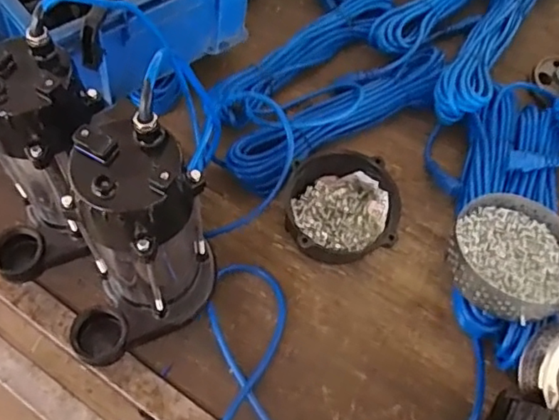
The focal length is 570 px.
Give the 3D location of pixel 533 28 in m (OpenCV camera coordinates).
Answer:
(0.408, -0.292, 0.922)

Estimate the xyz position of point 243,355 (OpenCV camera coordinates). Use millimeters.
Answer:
(-39, 157, 623)

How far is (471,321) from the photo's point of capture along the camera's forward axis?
2.035 feet

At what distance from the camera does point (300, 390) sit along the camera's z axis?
610 millimetres

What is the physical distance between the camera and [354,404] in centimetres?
61.2

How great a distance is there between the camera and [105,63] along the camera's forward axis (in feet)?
2.04

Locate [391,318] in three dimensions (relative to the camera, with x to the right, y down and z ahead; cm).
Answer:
(12.7, 12.3, 66.3)

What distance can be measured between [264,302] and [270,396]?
10.3cm

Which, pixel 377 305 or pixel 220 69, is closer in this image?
pixel 377 305

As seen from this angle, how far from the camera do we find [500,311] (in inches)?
23.04

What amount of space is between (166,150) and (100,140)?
6.3cm

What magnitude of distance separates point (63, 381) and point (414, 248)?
0.94 metres

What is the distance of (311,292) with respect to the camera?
2.186 feet

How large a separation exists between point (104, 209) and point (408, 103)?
0.51 m

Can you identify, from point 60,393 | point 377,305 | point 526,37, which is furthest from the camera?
point 526,37

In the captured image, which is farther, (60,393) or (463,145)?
(463,145)

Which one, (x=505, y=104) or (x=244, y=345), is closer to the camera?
(x=244, y=345)

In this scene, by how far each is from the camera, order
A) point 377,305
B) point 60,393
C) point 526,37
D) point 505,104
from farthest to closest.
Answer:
point 526,37, point 505,104, point 377,305, point 60,393

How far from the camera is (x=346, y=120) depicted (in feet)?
2.49

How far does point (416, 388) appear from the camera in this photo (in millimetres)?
625

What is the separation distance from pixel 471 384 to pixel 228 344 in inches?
10.24

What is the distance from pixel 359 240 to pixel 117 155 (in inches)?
13.44

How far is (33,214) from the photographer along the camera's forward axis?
626 mm
